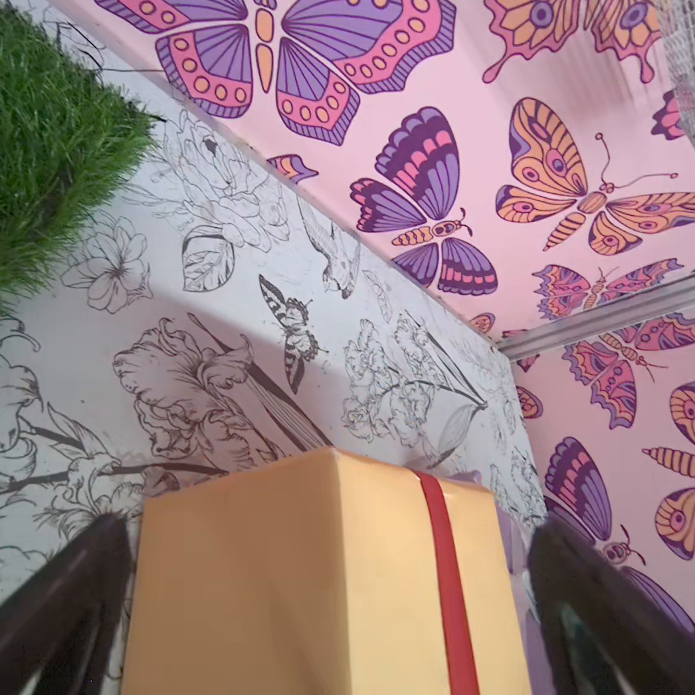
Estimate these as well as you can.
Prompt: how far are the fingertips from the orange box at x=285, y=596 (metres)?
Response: 0.094 m

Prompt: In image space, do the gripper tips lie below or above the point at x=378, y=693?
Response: above

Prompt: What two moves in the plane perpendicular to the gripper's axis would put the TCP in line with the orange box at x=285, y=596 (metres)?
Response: 0.018 m to the left / 0.084 m down

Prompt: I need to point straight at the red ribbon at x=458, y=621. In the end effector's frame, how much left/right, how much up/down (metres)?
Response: 0.054 m to the right / 0.118 m down

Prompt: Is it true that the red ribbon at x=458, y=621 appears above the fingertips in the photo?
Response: no

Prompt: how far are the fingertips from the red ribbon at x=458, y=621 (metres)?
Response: 0.138 m

